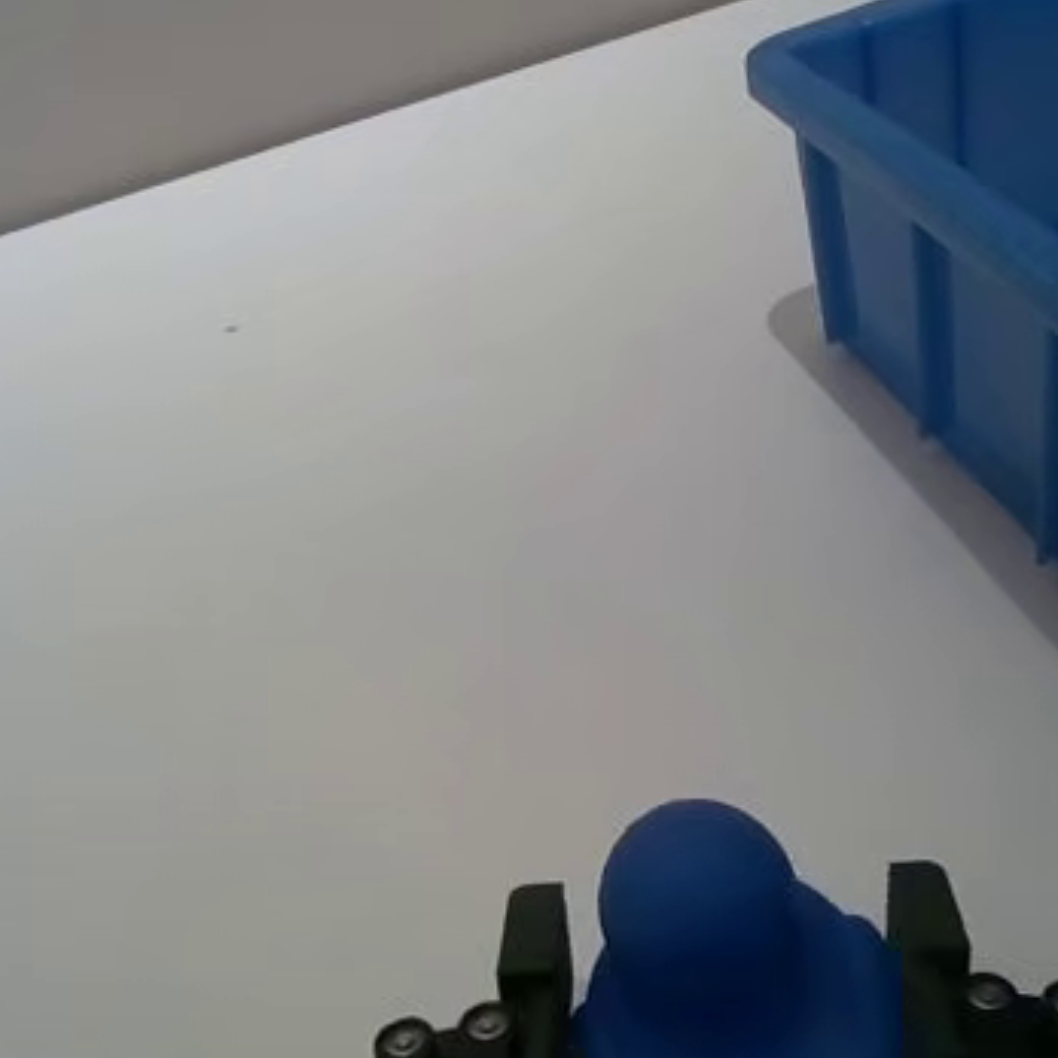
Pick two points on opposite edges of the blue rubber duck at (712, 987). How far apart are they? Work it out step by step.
Real span ≈ 4.1 cm
Edge pixels: (587, 991), (901, 983)
Apparent span = sqrt((901 - 587)^2 + (991 - 983)^2) = 314 px
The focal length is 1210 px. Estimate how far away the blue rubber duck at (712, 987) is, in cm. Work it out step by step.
Depth = focal length * real span / apparent span = 1210 * 4.1 / 314 = 15.8 cm
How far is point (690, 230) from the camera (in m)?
0.349
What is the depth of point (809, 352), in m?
0.294
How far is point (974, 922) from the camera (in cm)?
17.9
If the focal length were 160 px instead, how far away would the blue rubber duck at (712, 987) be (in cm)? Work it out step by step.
Depth = focal length * real span / apparent span = 160 * 4.1 / 314 = 2.1 cm
